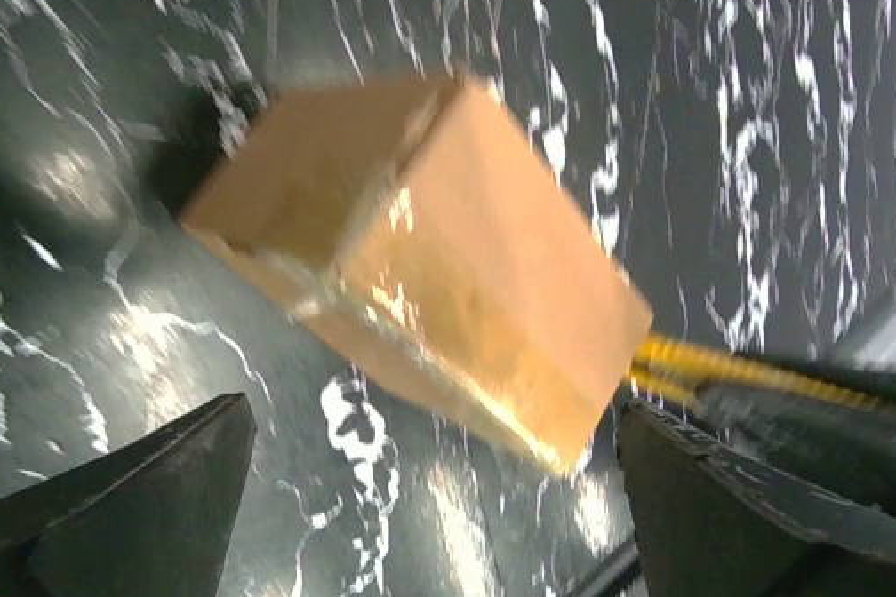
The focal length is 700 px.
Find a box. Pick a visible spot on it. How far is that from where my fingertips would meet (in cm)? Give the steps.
Where the fingertips would meet: pixel (430, 411), depth ≈ 14.9 cm
Box: pixel (392, 208), depth ≈ 15.8 cm
Forward = object depth - fingertip depth = 15.8 - 14.9 = 0.9 cm
Right of the fingertips ≈ -0.9 cm
Down from the fingertips ≈ -4.5 cm
Distance = √(forward² + right² + down²) = √(0.9² + (-0.9)² + (-4.5)²) = 4.7 cm
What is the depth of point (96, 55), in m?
0.204
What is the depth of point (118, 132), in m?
0.212
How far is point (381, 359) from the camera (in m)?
0.220
